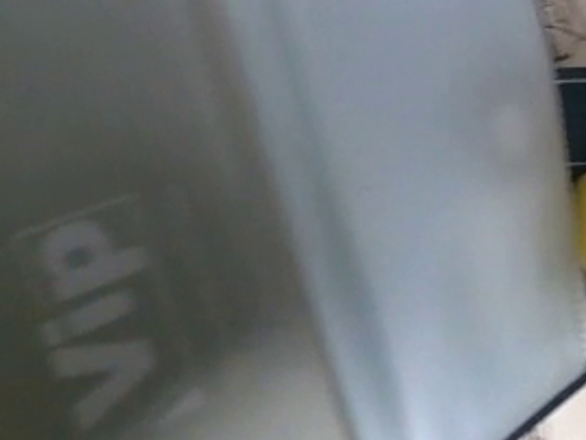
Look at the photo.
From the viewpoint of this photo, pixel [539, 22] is 17 cm away.
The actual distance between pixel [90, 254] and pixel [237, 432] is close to 4 cm.
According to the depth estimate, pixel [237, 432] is 13 cm from the camera.
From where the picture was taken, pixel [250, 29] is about 14 cm away.
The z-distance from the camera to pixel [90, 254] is 12 cm.
